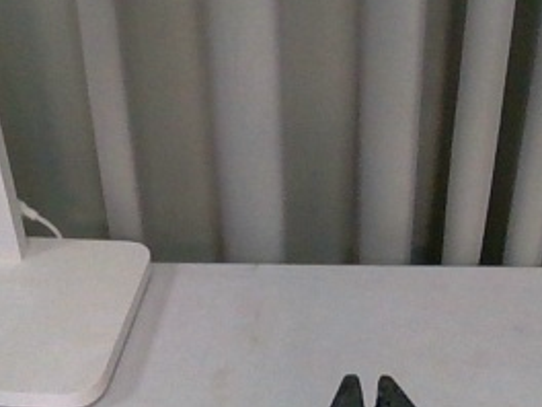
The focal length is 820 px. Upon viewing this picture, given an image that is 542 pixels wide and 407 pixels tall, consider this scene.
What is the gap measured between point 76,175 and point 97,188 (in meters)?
0.018

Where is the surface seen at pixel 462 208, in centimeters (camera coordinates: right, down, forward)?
(14.0, 0.4, 59.7)

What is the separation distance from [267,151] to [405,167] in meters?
0.100

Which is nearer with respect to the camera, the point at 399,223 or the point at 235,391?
the point at 235,391

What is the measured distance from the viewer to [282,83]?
578 mm

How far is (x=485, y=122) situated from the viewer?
562 millimetres

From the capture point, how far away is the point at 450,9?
0.552m

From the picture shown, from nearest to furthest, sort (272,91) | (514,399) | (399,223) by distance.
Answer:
1. (514,399)
2. (272,91)
3. (399,223)

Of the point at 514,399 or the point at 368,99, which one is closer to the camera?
the point at 514,399

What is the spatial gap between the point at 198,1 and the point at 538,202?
281 mm

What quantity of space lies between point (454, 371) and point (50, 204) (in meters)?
0.342

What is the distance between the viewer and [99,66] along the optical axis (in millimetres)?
557

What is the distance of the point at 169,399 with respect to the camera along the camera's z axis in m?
0.479

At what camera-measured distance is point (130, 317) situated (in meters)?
0.531

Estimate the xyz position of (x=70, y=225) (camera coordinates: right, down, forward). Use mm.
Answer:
(-161, 17, 659)

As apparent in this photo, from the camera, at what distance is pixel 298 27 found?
0.561 m

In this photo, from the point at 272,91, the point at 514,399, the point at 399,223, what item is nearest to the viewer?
the point at 514,399

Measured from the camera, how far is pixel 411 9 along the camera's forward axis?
20.91 inches

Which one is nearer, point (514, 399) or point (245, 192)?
point (514, 399)

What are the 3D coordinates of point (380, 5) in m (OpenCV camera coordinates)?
(0.072, -0.130, 0.537)

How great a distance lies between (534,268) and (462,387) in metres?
0.150

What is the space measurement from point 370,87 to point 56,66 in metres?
0.226

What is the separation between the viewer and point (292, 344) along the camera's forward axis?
52.4cm
